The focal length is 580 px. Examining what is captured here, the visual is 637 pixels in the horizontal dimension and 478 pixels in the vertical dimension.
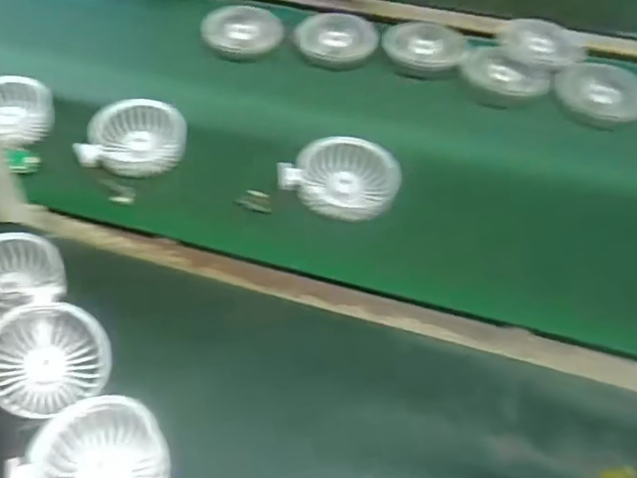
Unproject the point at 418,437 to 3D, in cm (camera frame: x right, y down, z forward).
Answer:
(7.2, 15.1, 45.0)

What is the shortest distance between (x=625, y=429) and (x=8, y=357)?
0.47 meters

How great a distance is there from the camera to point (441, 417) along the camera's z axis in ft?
1.50

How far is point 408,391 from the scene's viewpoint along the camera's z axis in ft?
1.50

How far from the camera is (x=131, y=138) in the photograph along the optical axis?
58.1 cm

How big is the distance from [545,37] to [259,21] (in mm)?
342

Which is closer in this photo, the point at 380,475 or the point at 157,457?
the point at 157,457

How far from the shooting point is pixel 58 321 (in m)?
0.43

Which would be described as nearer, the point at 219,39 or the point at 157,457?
the point at 157,457

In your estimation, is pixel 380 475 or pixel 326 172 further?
pixel 326 172

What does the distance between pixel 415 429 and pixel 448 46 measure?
48.0cm

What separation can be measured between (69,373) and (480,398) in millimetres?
320

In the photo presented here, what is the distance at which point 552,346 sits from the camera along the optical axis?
1.677ft

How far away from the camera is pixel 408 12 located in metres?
0.73

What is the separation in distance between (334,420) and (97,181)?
31.6 cm

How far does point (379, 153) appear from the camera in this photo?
58.6 centimetres

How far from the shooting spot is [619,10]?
1381 millimetres

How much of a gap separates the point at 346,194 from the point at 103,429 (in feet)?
1.03

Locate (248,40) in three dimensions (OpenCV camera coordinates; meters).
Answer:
(-0.089, -0.239, 0.705)

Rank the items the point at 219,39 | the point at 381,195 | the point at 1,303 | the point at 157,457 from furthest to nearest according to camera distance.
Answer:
the point at 219,39, the point at 381,195, the point at 1,303, the point at 157,457

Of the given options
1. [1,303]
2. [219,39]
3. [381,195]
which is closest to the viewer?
[1,303]

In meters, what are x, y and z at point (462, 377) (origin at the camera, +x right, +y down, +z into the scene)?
(0.106, 0.108, 0.471)

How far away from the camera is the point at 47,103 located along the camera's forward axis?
582 mm
